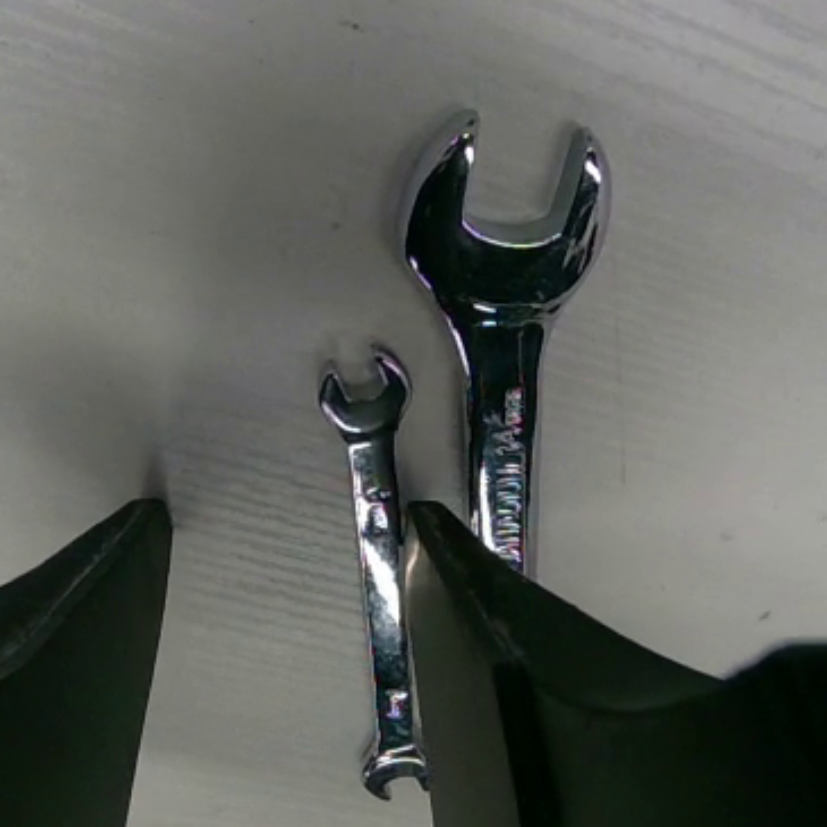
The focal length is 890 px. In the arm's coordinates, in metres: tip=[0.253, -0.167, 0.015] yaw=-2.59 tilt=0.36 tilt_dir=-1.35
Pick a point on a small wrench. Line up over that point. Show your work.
Small wrench: pixel (379, 560)
Spot straight below the gripper: (284, 514)
Offset right in the picture ≈ 0.016 m
Offset up in the picture ≈ -0.010 m
Picture right, in the arm's axes = (cos(yaw), sin(yaw)) = (cos(-2.59), sin(-2.59)) = (-0.852, -0.524)
Picture up, in the arm's axes = (-sin(yaw), cos(yaw)) = (0.524, -0.852)
Move = offset right × picture right + offset up × picture up = 0.016 × (-0.852, -0.524) + (-0.010) × (0.524, -0.852) = (-0.019, 0.000) m
New position = tip + move = (0.253, -0.167) + (-0.019, 0.000) = (0.234, -0.167) m
Distance to move = √((-0.019)² + 0.000²) = 0.019 m
Lined up to begin with (within 0.02 m)? 0.019 < 0.02, so yes
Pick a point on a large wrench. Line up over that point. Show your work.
Large wrench: pixel (504, 309)
Spot straight below the gripper: (284, 514)
Offset right in the picture ≈ 0.032 m
Offset up in the picture ≈ 0.038 m
Picture right, in the arm's axes = (cos(yaw), sin(yaw)) = (cos(-2.59), sin(-2.59)) = (-0.852, -0.524)
Picture up, in the arm's axes = (-sin(yaw), cos(yaw)) = (0.524, -0.852)
Move = offset right × picture right + offset up × picture up = 0.032 × (-0.852, -0.524) + 0.038 × (0.524, -0.852) = (-0.007, -0.049) m
New position = tip + move = (0.253, -0.167) + (-0.007, -0.049) = (0.246, -0.216) m
Distance to move = √((-0.007)² + (-0.049)²) = 0.049 m
Lined up to begin with (within 0.02 m)? 0.049 ≥ 0.02, so no
